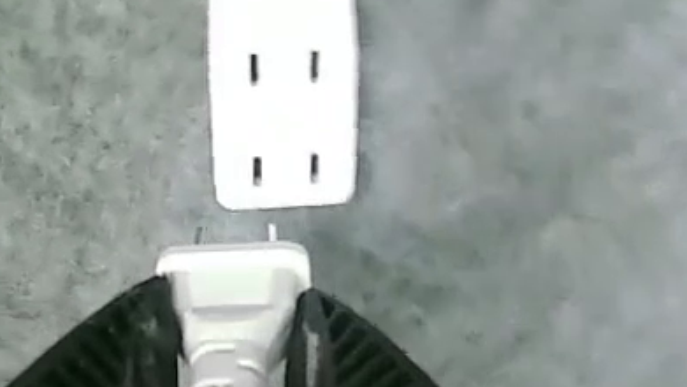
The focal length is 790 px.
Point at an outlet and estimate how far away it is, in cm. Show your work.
Pixel: (283, 87)
Opposite edges: (208, 71), (357, 65)
Apparent size = √((357 - 208)² + (71 - 65)²) = 149 px
Real size ≈ 2.8 cm
Distance from the camera = focal length · real size / apparent size = 790 · 2.8 / 149 = 14.8 cm
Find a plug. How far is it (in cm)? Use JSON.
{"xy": [231, 284], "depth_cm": 13.1}
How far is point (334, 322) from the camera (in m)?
0.12
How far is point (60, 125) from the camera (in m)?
0.17
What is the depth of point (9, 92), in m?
0.17
